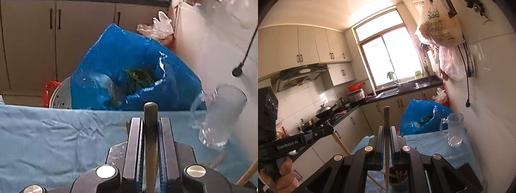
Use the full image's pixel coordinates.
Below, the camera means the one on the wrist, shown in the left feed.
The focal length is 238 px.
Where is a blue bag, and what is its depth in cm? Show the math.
Position in the image: (130, 79)
Edges: (78, 66), (191, 69)
Size in the image = √((191 - 78)² + (69 - 66)²) = 113 px
Real size ≈ 40.4 cm
Depth = focal length · real size / size in the image = 238 · 40.4 / 113 = 85.1 cm
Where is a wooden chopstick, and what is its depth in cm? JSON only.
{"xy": [150, 153], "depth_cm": 11.5}
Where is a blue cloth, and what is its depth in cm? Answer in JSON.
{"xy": [30, 153], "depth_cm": 44.2}
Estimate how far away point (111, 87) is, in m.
0.844
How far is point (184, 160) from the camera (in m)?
0.087
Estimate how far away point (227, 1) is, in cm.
67.9
